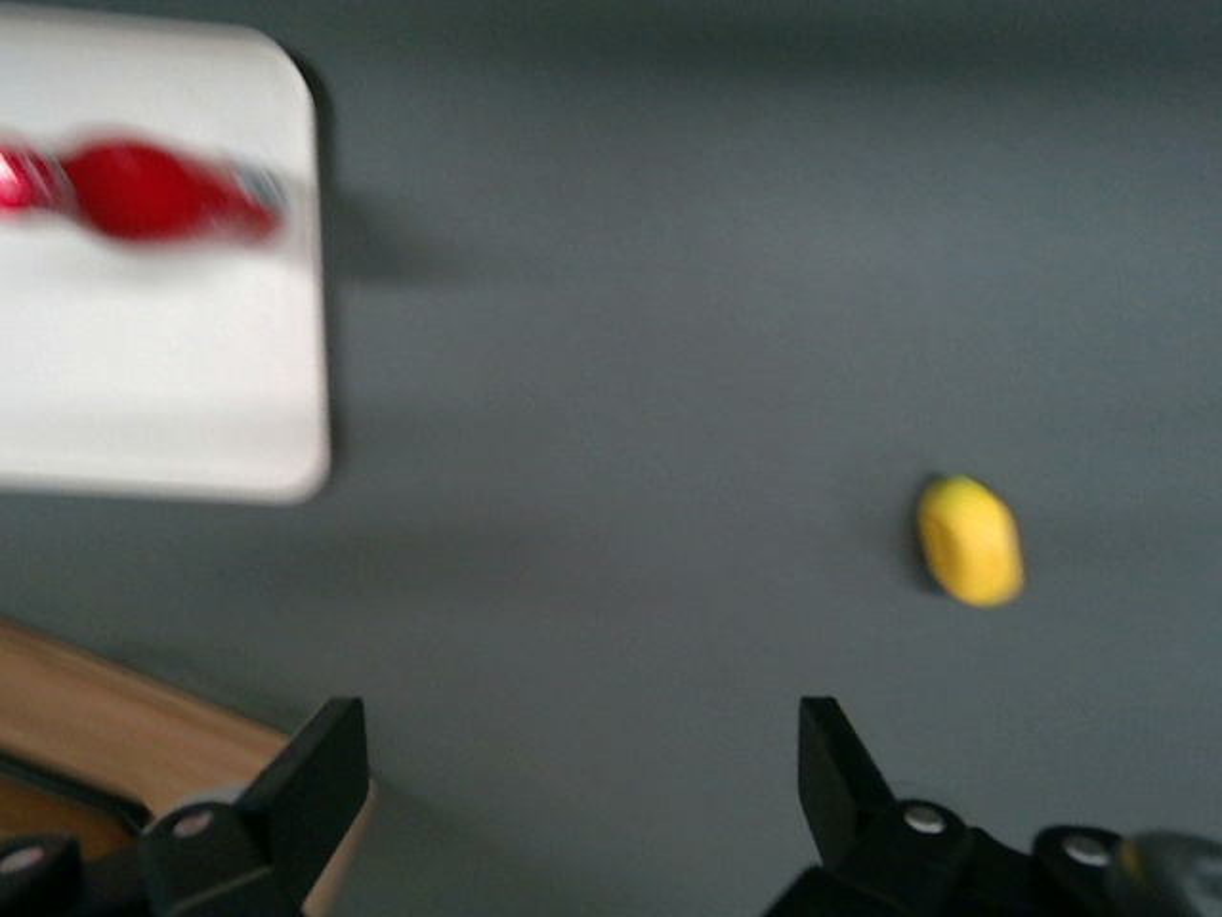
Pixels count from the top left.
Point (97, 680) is 0.018 m above the work surface.
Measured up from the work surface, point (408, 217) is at 0.000 m.
